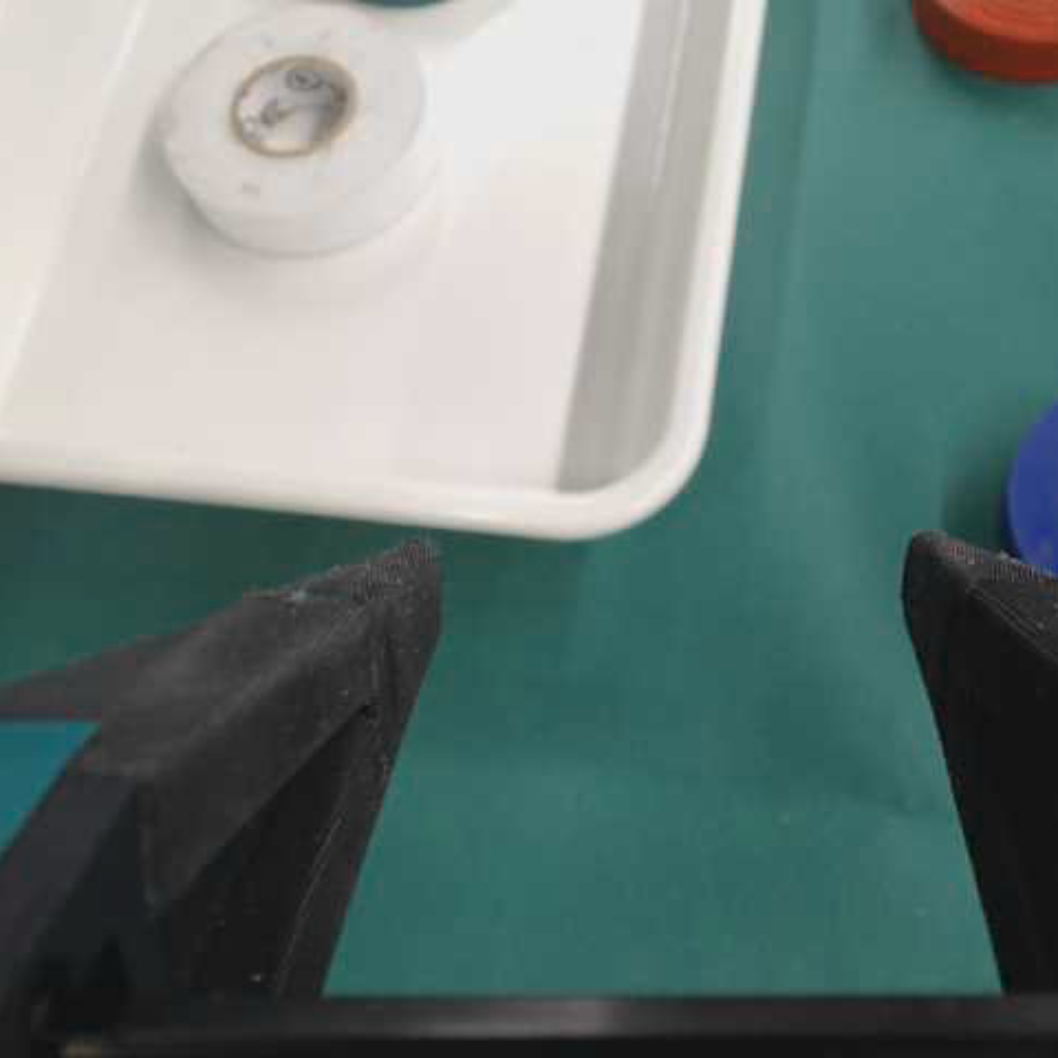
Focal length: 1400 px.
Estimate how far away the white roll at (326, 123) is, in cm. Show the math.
Real size ~ 7.2 cm
Endpoints: (177, 173), (426, 90)
Size in the image = sqrt((426 - 177)**2 + (173 - 90)**2) = 262 px
Distance from the camera = focal length * real size / size in the image = 1400 * 7.2 / 262 = 38.5 cm
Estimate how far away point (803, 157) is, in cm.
40.6
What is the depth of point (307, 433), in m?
0.378
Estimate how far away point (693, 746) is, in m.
0.338
